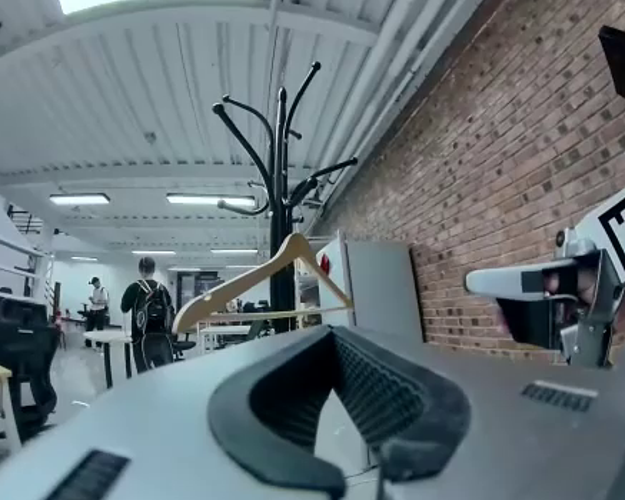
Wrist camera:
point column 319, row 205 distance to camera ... 3.25 metres.
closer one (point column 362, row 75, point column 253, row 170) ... Point column 362, row 75.
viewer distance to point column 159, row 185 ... 2.64 metres.
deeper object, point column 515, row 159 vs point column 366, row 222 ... Point column 366, row 222.
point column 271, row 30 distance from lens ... 1.03 metres.
